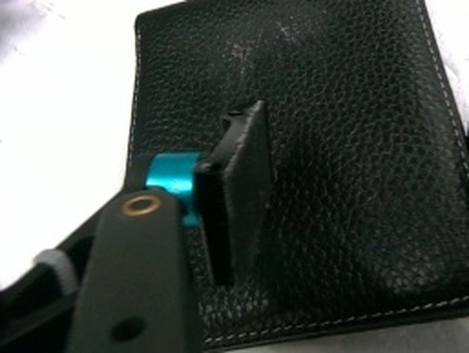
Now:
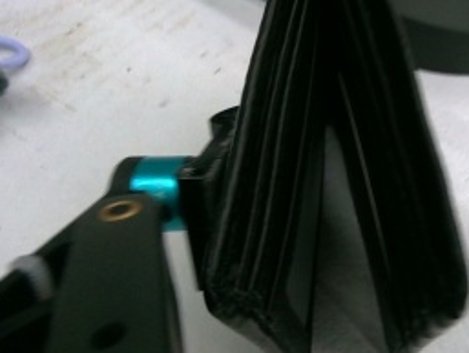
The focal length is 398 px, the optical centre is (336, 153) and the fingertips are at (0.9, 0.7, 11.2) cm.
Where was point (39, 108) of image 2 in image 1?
[37, 22]
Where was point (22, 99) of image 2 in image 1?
[24, 16]
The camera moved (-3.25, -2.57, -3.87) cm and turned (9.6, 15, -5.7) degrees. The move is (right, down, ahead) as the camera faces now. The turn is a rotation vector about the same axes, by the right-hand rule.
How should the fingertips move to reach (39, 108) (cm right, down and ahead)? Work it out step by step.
In image 1: (37, 22)
Lens distortion: small
Without the rotation = (37, 22) rotated by (-9.6, -15, 5.7) degrees = (-129, 27)
Disparity in x = -129 - 39 = -168 px
Pixels from centre = -129 - 336 = -465 px
Depth = (focal length * move right - pixels from centre * move ahead) / disparity = (398 * (-3.25) - (-465) * (-3.87)) / (-168) = (-1293.5 - 1799.55) / (-168) = -3093.05 / (-168) = 18.4 cm
Right of the camera: about -13.9 cm
Down from the camera: about -2.1 cm
Offset = (right, down, depth) - fingertips = (-13.9, -2.1, 18.4) - (0.9, 0.7, 11.2) = (-14.8, -2.8, 7.2) cm
Would the fingertips close on that exact spot? no
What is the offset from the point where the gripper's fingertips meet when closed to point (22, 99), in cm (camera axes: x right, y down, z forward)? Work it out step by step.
In image 1: (24, 16)
Lens distortion: small
Without the rotation = (24, 16) rotated by (-9.6, -15, 5.7) degrees = (-147, 17)
Disparity in x = -147 - 22 = -169 px
Pixels from centre = -147 - 336 = -483 px
Depth = (focal length * move right - pixels from centre * move ahead) / disparity = (398 * (-3.25) - (-483) * (-3.87)) / (-169) = (-1293.5 - 1869.21) / (-169) = -3162.71 / (-169) = 18.7 cm
Right of the camera: about -14.9 cm
Down from the camera: about -2.5 cm
Offset = (right, down, depth) - fingertips = (-14.9, -2.5, 18.7) - (0.9, 0.7, 11.2) = (-15.8, -3.2, 7.5) cm
Would the fingertips close on that exact spot? no
